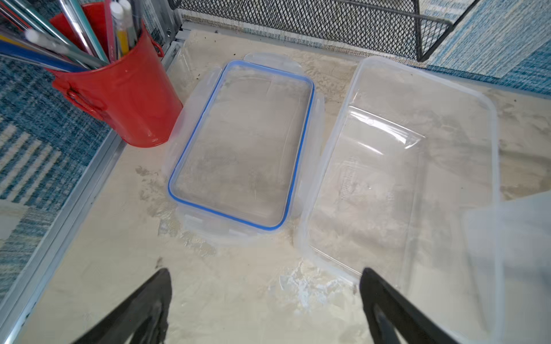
Report the distance the shallow box at column 403, row 179 lies ahead of the fingertips along the gripper's heading.
[A] 16.0 cm
[B] 10.2 cm

A

Which way is the blue-rimmed lid at column 244, row 142, left or right of the gripper jaws?
[A] right
[B] left

B

In which direction and by how much should the end effector translate sideways to align with the shallow box at column 403, row 179?
[A] right by 18.2 cm
[B] left by 18.2 cm

A

8 cm forward along the gripper axis — would that still leave it short of the blue-rimmed lid at column 244, row 142?
[A] No
[B] Yes

B

